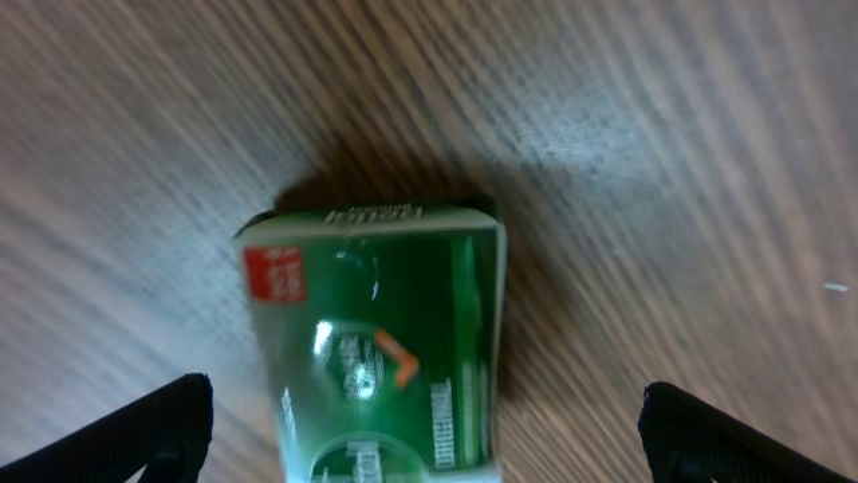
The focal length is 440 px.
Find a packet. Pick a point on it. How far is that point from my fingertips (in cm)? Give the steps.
Where the fingertips would meet: at (426, 396), depth ≈ 9.5 cm
Packet: at (373, 279), depth ≈ 8.3 cm
Forward = object depth - fingertip depth = 8.3 - 9.5 = -1.2 cm
Right of the fingertips ≈ -1.0 cm
Down from the fingertips ≈ -2.7 cm
Straight-line distance = √(forward² + right² + down²) = √((-1.2)² + (-1.0)² + (-2.7)²) = 3.1 cm
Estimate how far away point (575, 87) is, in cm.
9.8
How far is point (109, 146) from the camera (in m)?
0.10
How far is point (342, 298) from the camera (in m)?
0.08
